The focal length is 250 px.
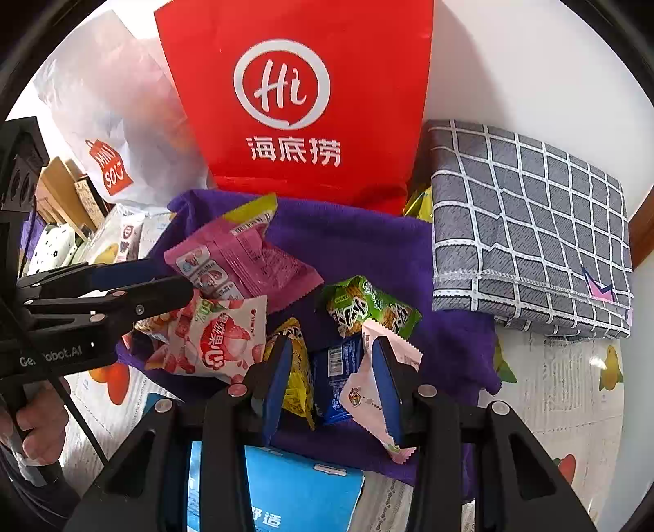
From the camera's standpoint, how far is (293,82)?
147 mm

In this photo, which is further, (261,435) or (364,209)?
(364,209)

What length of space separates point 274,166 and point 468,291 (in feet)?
0.69

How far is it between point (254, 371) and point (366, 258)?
0.577 ft

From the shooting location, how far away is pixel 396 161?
194 mm

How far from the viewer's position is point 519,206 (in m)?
0.20

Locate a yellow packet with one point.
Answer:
[296, 368]

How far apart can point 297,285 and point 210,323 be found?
8.7cm

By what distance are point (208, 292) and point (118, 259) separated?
99mm

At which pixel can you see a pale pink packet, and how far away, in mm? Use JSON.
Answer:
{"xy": [368, 397], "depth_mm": 130}

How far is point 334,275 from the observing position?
0.774 ft

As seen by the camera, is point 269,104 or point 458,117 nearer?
point 269,104

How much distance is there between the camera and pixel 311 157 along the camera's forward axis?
0.692 ft

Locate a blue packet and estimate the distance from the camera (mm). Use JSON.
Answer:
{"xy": [337, 373], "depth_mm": 168}

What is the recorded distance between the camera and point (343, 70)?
133 mm

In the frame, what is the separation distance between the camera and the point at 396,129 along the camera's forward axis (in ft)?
0.55

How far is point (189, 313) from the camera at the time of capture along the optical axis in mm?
157

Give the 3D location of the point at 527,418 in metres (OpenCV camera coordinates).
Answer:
(0.181, 0.129, 0.153)

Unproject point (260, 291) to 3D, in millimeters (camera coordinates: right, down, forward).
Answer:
(-55, 11, 189)

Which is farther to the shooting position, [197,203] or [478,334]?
[197,203]
